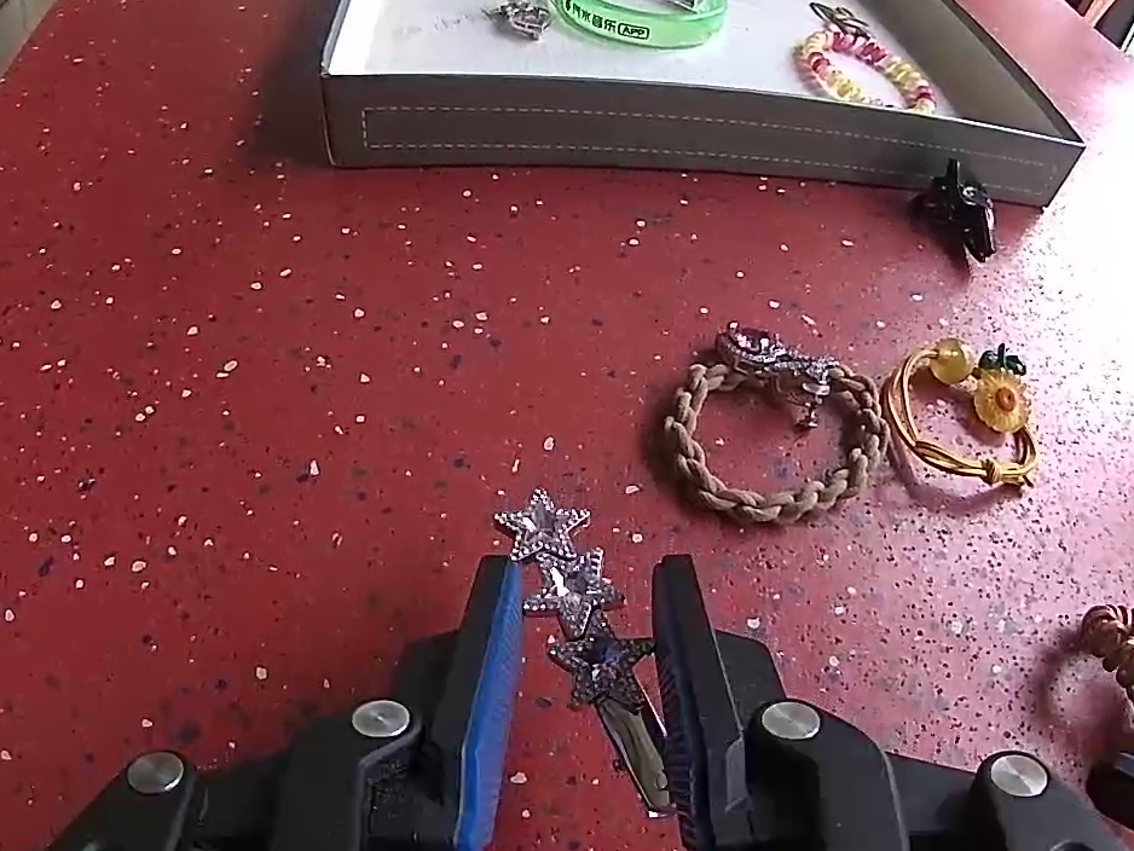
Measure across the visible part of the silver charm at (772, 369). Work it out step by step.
Physical size ≈ 3.2 cm
Edges: (716, 341), (825, 397)
Apparent size = √((825 - 716)² + (397 - 341)²) = 123 px
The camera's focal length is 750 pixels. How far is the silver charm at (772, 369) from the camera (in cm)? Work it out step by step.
Distance = focal length × physical size / apparent size = 750 × 3.2 / 123 = 19.5 cm
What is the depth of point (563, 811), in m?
0.127
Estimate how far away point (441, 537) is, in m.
0.158
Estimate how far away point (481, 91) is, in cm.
20.6
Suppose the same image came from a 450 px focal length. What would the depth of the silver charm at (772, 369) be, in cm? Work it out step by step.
Distance = focal length × physical size / apparent size = 450 × 3.2 / 123 = 11.7 cm
